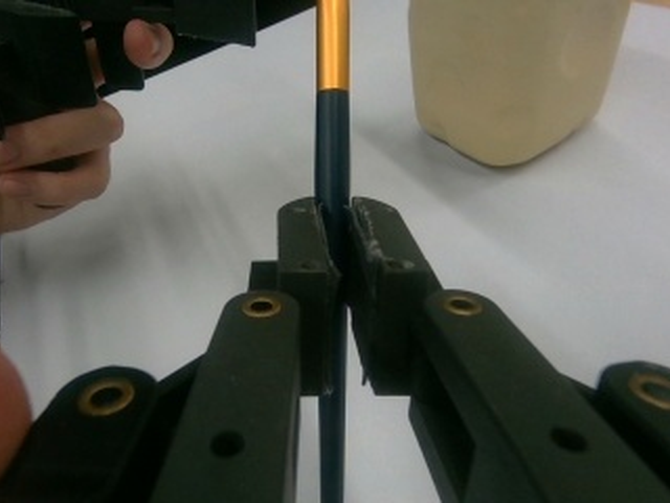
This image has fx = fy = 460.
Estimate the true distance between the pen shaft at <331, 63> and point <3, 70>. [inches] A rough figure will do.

approx. 3 inches

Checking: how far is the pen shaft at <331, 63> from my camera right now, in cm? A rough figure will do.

approx. 9 centimetres

